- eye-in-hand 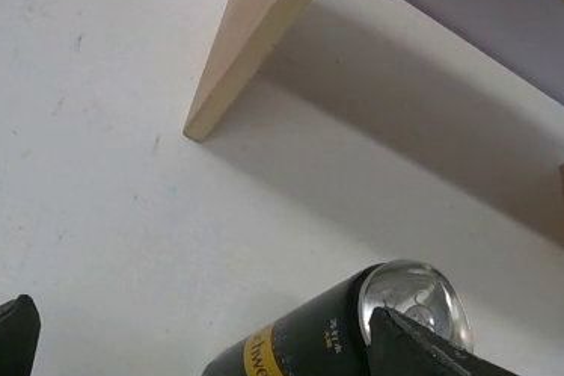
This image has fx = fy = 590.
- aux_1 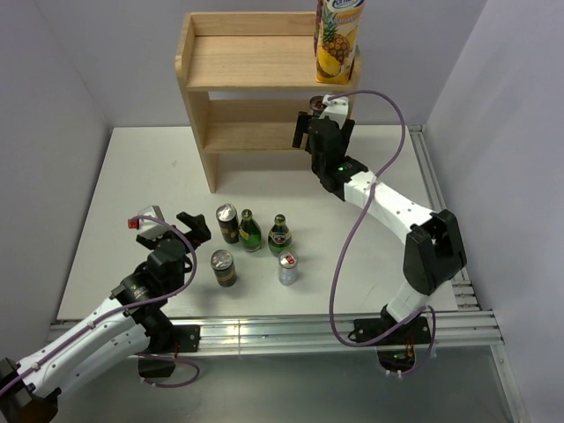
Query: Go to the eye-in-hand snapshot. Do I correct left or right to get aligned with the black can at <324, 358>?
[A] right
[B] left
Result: A
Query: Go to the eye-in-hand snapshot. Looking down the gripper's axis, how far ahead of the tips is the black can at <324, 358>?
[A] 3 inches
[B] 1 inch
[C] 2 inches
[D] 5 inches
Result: B
